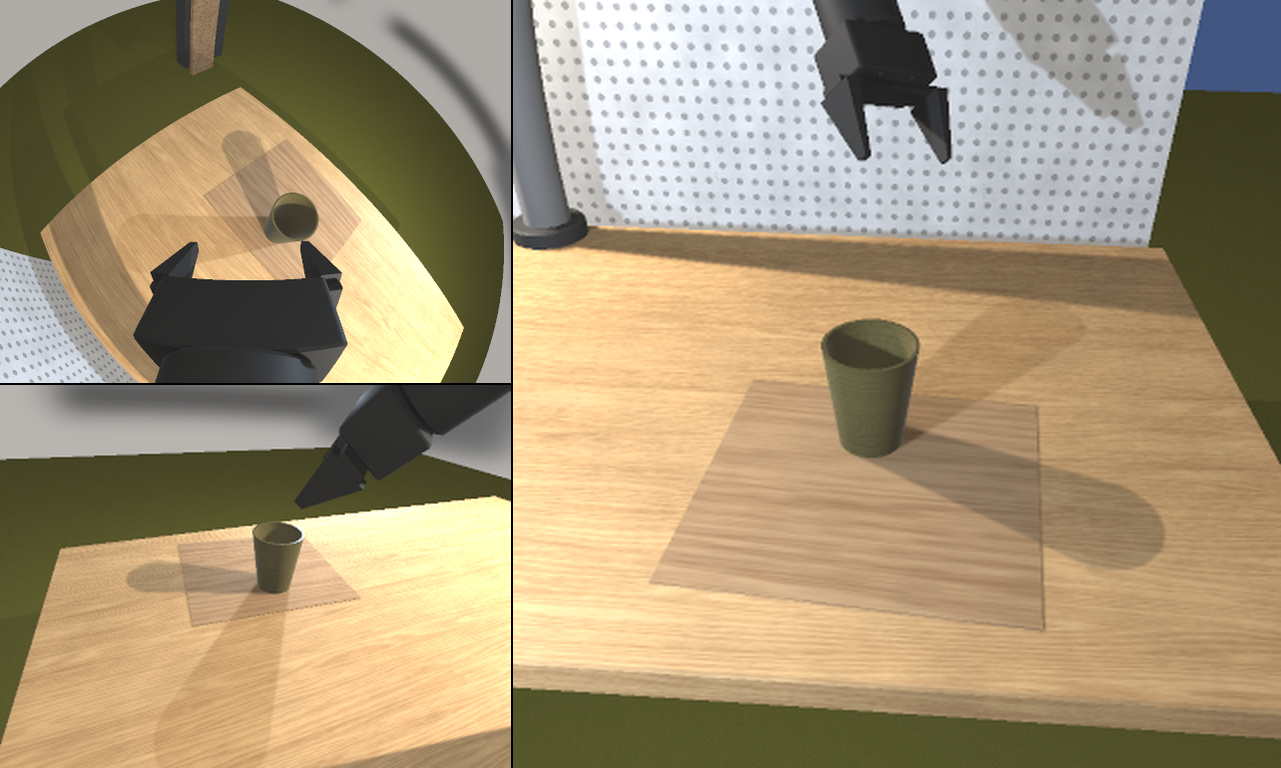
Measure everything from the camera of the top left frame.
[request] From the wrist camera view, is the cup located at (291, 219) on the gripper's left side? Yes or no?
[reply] no
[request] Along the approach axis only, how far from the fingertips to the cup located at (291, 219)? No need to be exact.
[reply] ~20 cm
